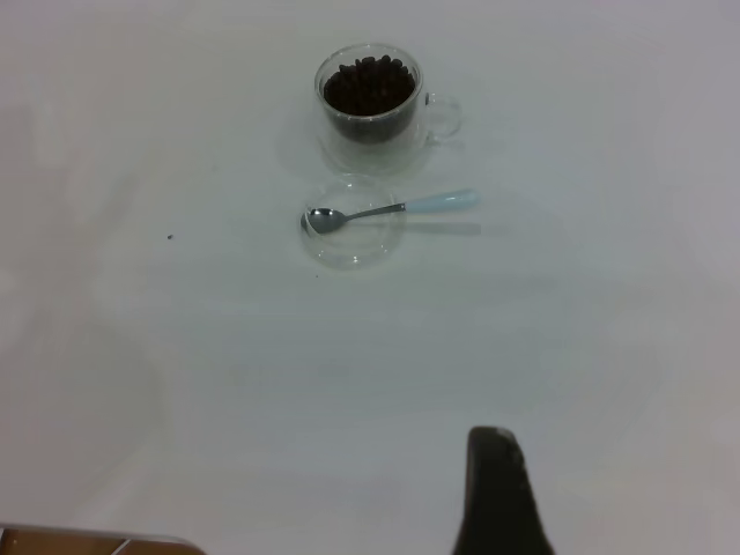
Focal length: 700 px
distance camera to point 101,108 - 0.67 meters.
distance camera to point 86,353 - 0.54 meters.
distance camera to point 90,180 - 0.63 meters.
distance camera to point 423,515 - 0.46 meters.
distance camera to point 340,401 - 0.50 meters.
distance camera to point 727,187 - 0.57 meters.
